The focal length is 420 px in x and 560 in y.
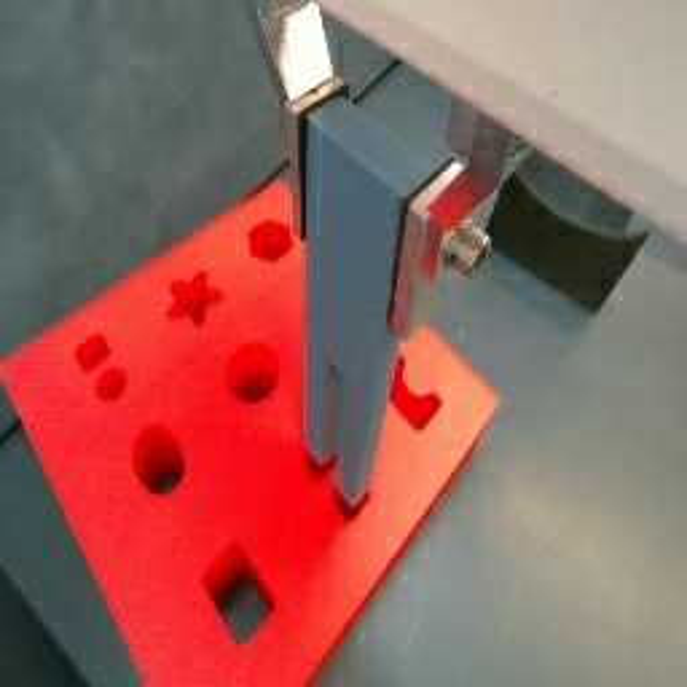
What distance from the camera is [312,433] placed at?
211mm

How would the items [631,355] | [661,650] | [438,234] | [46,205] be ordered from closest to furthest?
[438,234] < [661,650] < [46,205] < [631,355]

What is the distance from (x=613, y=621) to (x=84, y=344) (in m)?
0.368

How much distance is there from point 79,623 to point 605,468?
36.7 centimetres

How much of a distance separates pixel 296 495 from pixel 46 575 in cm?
16.0

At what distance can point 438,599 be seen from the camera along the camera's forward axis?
0.265 m

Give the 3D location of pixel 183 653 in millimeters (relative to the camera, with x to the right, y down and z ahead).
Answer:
(-72, 110, 198)

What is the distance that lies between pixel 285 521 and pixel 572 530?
0.206 metres

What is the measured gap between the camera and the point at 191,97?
0.381m

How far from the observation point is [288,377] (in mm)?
273

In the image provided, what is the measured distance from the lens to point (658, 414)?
0.346 meters

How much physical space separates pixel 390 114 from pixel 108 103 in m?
0.323

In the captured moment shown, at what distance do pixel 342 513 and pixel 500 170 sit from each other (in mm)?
177

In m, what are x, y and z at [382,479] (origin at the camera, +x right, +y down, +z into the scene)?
(0.028, 0.058, 0.247)

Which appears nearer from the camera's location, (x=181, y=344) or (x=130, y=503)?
(x=130, y=503)

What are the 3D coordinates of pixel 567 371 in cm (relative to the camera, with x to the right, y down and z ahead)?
(20.0, 1.6, 35.9)

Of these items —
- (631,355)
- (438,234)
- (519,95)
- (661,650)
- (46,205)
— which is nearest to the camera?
(519,95)

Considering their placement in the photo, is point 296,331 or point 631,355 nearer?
point 296,331

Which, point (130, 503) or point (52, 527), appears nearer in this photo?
point (130, 503)

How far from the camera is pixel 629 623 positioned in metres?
0.267

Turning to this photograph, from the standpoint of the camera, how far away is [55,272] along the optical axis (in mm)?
312

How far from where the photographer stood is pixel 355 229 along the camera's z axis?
0.420 feet

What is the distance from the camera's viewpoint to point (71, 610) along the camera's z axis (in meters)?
0.246
